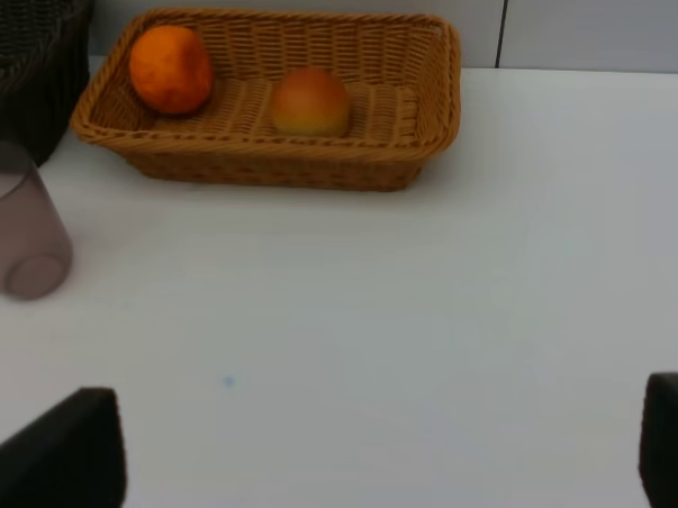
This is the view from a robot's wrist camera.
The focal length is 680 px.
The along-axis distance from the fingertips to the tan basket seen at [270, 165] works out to 0.399 meters.
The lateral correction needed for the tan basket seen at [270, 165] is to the left.
